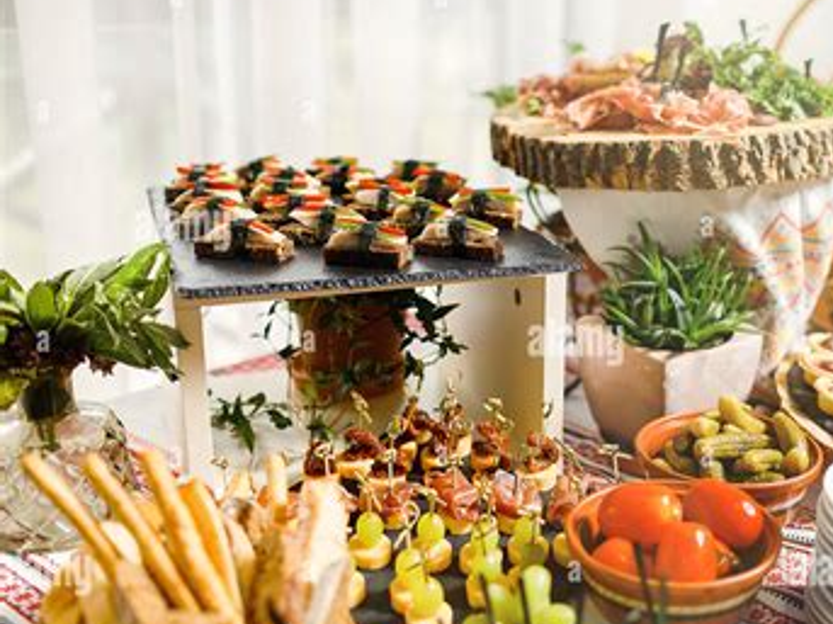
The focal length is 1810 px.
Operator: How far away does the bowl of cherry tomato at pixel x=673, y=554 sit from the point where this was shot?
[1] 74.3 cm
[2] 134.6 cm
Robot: 2
